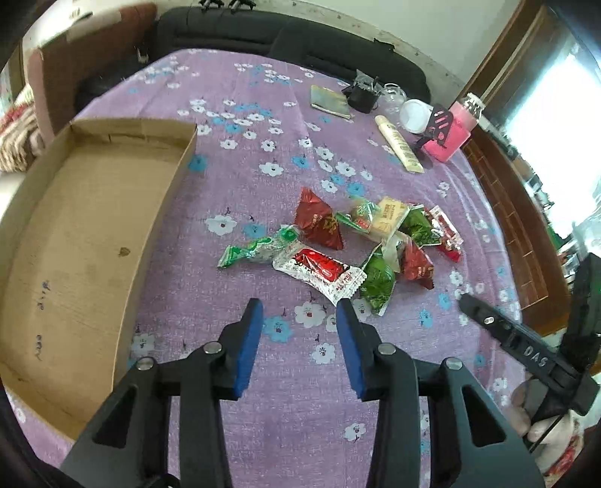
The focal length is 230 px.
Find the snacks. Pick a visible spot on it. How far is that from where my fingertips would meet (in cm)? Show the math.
Where the fingertips would meet: pixel (298, 308), depth ≈ 13.1 cm
Snacks: pixel (338, 244), depth ≈ 22.5 cm
Ahead = object depth - fingertip depth = 22.5 - 13.1 = 9.4 cm
Right of the fingertips ≈ 3.9 cm
Down from the fingertips ≈ -3.8 cm
Total distance = sqrt(ahead^2 + right^2 + down^2) = sqrt(9.4^2 + 3.9^2 + (-3.8)^2) = 10.9 cm
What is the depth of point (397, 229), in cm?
23.9
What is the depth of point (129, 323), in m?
0.119
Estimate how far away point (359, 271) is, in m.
0.184
